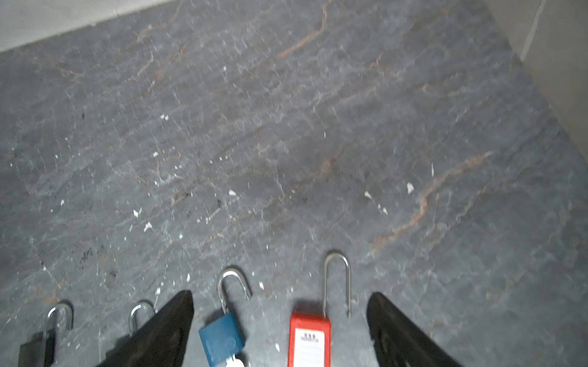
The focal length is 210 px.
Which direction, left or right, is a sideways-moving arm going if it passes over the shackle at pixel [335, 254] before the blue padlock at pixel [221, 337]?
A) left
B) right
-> A) left
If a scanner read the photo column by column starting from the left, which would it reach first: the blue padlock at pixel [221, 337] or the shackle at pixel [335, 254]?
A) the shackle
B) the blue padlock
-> B) the blue padlock
